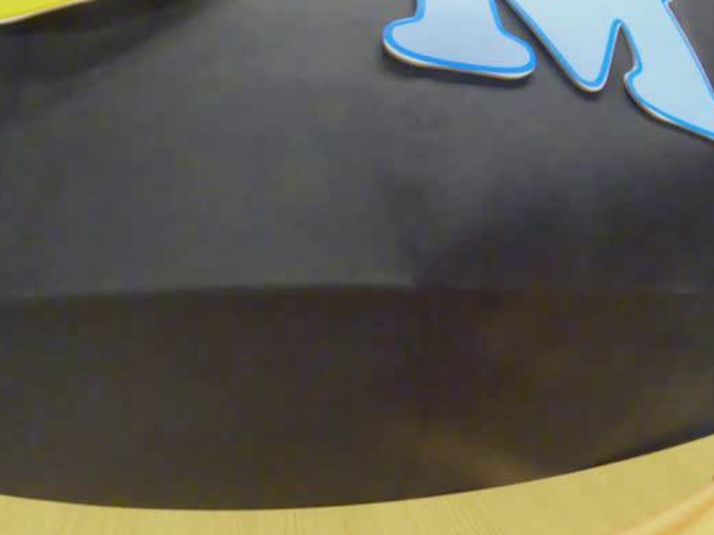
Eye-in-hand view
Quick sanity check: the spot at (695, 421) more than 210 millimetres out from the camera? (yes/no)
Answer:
yes
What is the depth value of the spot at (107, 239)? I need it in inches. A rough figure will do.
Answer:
10 inches
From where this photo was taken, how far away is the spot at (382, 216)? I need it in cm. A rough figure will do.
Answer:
29 centimetres
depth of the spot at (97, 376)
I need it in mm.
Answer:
256 millimetres
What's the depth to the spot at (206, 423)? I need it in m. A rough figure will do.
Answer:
0.27 metres
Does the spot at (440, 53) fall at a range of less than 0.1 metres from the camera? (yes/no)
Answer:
no
